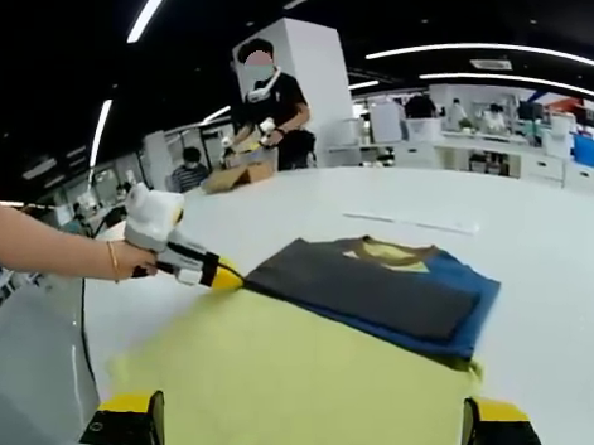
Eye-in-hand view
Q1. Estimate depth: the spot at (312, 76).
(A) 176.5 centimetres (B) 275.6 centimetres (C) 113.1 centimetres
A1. (B)

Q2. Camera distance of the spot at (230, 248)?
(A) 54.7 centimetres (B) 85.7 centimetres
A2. (A)

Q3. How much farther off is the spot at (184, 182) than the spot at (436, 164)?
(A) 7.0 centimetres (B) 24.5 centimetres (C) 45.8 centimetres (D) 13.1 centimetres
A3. (C)

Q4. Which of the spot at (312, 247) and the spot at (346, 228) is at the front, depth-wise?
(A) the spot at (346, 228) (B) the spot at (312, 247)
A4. (B)

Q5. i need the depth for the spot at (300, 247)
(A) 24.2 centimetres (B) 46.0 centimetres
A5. (B)

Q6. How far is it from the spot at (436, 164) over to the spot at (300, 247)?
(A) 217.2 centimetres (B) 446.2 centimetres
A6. (A)

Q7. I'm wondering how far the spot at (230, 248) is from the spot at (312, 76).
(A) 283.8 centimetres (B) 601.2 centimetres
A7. (A)

